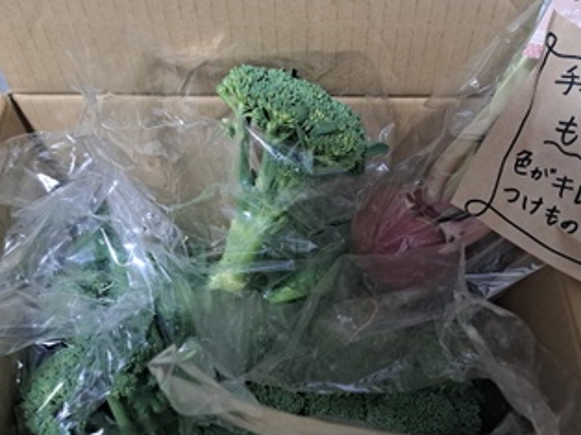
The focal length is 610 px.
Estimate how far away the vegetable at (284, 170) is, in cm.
38.0
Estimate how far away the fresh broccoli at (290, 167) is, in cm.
38.0
